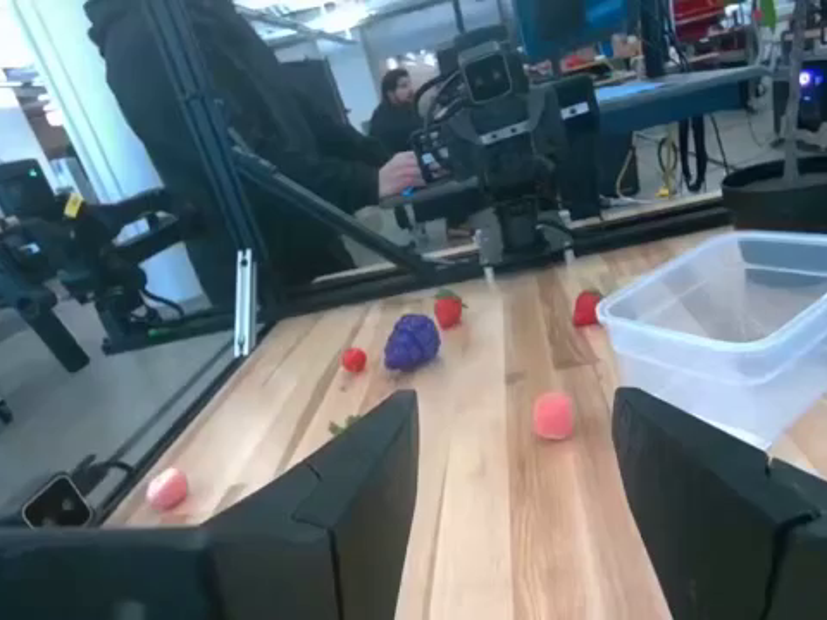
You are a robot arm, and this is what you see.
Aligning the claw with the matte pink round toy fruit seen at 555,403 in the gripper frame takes 5.2 cm to the right and 14.2 cm down.
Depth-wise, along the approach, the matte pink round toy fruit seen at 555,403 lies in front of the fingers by 25.2 cm.
